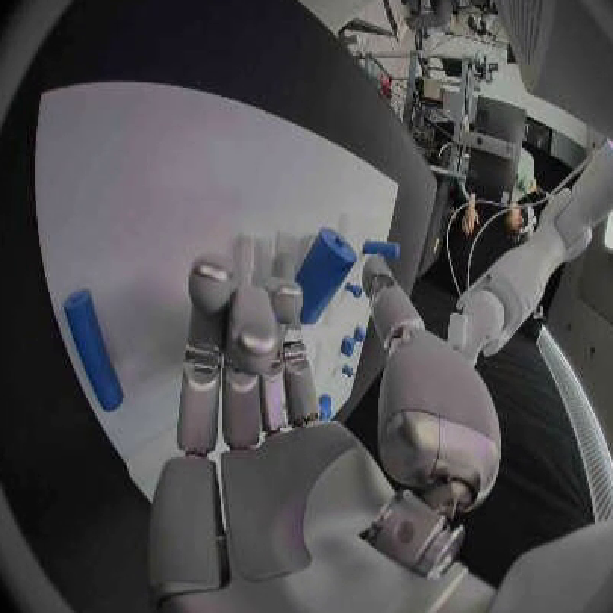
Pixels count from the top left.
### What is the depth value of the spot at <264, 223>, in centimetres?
The camera is 13.6cm from the spot at <264, 223>.

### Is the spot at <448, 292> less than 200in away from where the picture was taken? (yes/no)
Yes

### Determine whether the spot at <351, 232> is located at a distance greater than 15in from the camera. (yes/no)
No

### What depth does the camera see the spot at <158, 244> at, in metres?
Somewhere near 0.090m.

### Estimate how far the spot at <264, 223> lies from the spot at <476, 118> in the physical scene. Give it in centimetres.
Somewhere around 153.0cm.

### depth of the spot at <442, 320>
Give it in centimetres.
Around 182.5cm.

